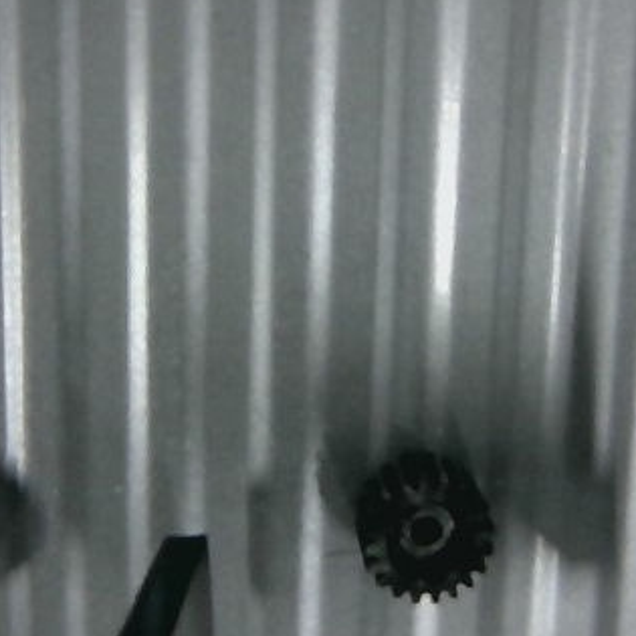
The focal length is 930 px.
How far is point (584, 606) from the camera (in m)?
0.17
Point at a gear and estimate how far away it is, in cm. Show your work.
Position in the image: (425, 527)
Opposite edges: (384, 465), (458, 583)
Apparent size = √((458 - 384)² + (583 - 465)²) = 139 px
True size ≈ 2.2 cm
Depth = focal length × true size / apparent size = 930 × 2.2 / 139 = 14.7 cm
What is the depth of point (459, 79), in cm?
15.4
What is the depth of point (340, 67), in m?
0.15
